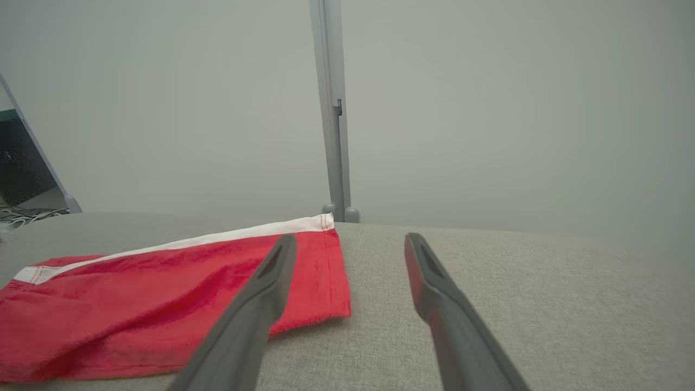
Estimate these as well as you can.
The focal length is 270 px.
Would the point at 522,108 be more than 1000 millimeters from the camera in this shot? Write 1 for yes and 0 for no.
0

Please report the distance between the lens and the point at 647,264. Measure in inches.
11.7 inches

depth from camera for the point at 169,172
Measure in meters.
0.799 meters

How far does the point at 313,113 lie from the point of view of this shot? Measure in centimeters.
62.6 centimeters

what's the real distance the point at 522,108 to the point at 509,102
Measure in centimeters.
2.8 centimeters

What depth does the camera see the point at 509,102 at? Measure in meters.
0.517 meters

